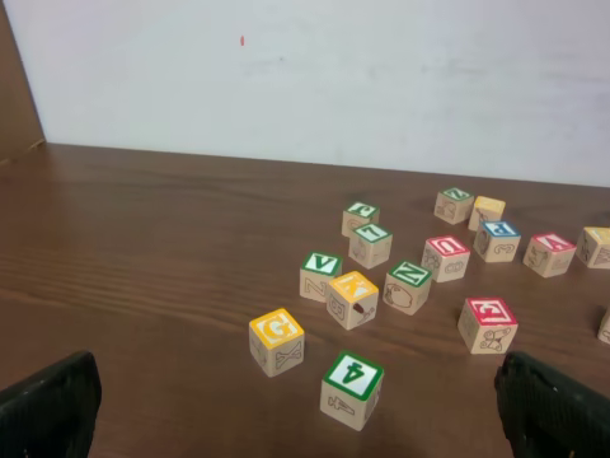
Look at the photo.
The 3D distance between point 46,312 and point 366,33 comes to 47 cm.
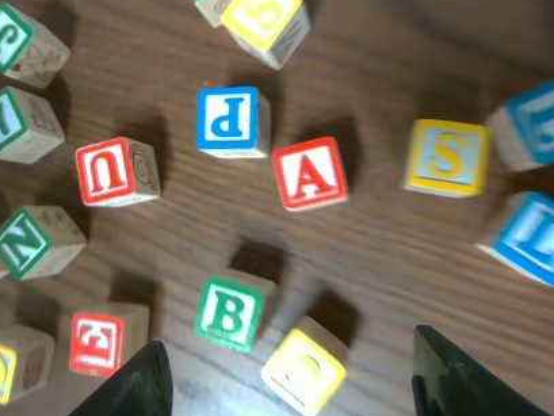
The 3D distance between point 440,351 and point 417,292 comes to 14 cm.
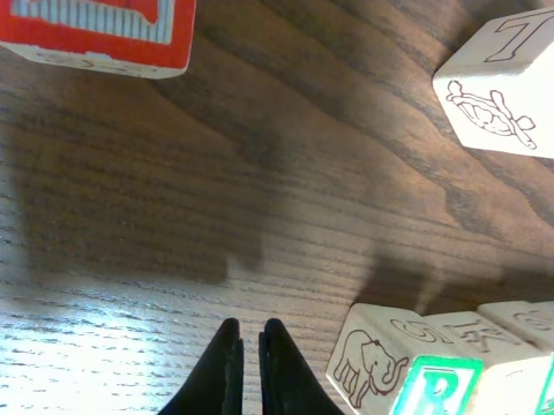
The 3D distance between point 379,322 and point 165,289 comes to 7 cm.
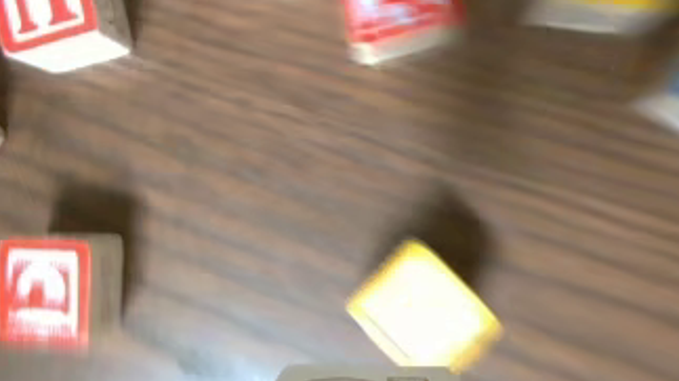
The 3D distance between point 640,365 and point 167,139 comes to 17 cm.
